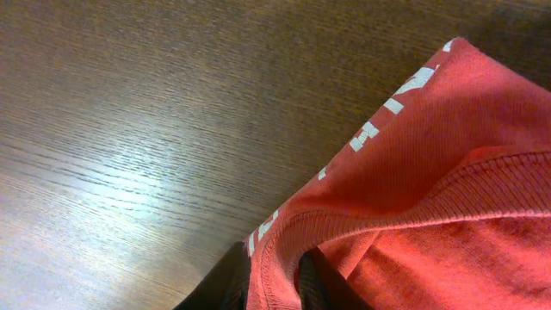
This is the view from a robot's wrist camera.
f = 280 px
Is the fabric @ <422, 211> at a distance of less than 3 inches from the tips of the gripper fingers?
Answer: Yes
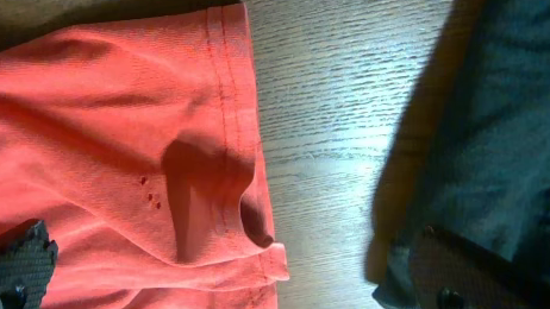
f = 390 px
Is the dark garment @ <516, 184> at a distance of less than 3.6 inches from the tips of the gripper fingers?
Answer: No
